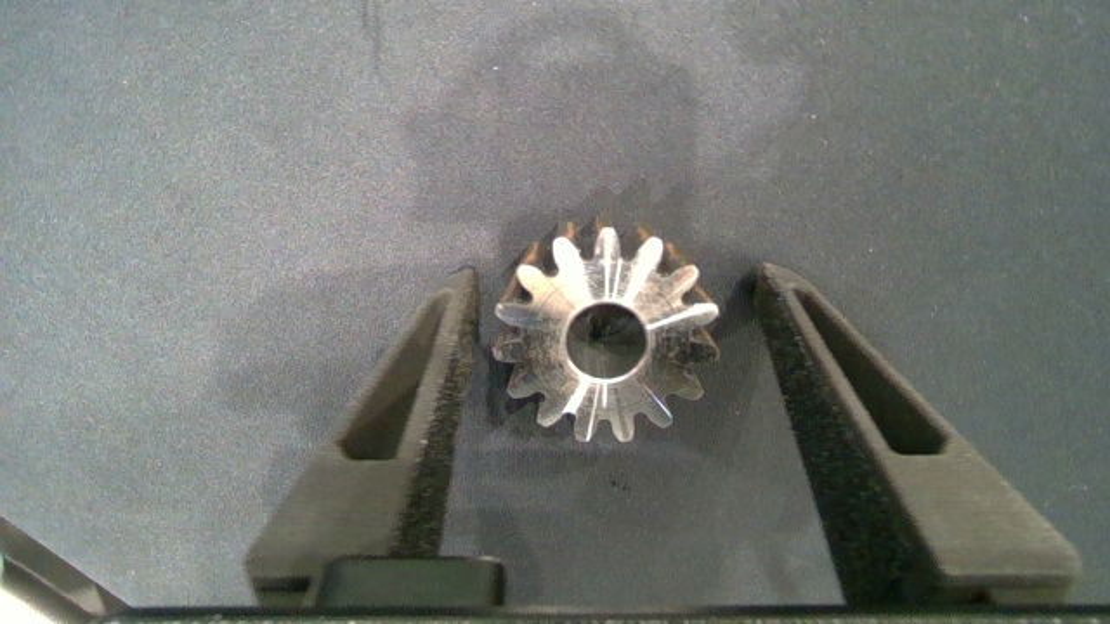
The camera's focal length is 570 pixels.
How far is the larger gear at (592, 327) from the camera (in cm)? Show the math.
Physical span ≈ 3.7 cm
Endpoints: (507, 292), (690, 367)
Apparent span = √((690 - 507)² + (367 - 292)²) = 198 px
Depth = focal length · physical span / apparent span = 570 · 3.7 / 198 = 10.7 cm
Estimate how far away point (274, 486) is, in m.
0.144
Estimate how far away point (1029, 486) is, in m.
0.135
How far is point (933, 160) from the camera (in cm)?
11.5
